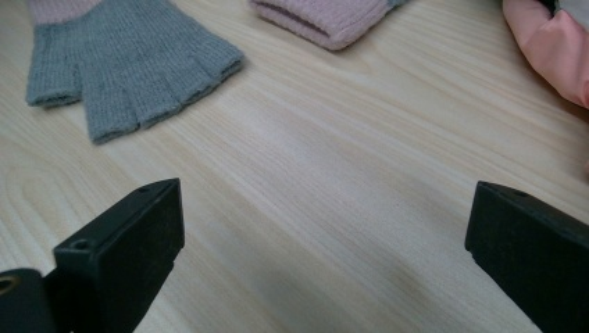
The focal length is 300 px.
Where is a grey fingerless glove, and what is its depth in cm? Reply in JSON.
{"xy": [132, 63], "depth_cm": 17.9}
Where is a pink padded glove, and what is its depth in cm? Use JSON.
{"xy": [548, 47], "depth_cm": 15.3}
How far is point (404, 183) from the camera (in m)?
0.141
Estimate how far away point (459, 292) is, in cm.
11.6
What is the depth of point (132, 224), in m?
0.063
